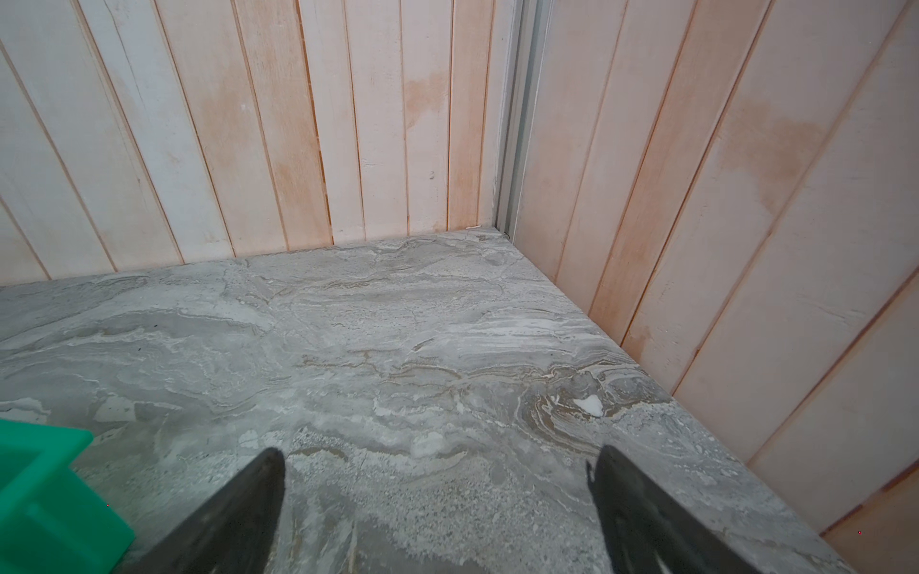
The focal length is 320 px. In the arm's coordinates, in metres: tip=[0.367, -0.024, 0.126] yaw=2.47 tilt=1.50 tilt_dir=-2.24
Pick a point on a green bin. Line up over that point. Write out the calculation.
Green bin: at (62, 531)
Going straight down, the gripper lands: below the picture
Gap right in the picture ≈ -0.163 m
Gap up in the picture ≈ 0.014 m
Picture right, in the arm's axes = (cos(yaw), sin(yaw)) = (cos(2.47), sin(2.47)) = (-0.783, 0.622)
Picture up, in the arm's axes = (-sin(yaw), cos(yaw)) = (-0.622, -0.783)
Move = gap right × picture right + gap up × picture up = -0.163 × (-0.783, 0.622) + 0.014 × (-0.622, -0.783) = (0.119, -0.112) m
Goal = tip + move = (0.367, -0.024) + (0.119, -0.112) = (0.486, -0.136) m
Length of the move = √(0.119² + (-0.112)²) = 0.163 m
Already lined up (within 0.02 m)? 0.163 ≥ 0.02, so no
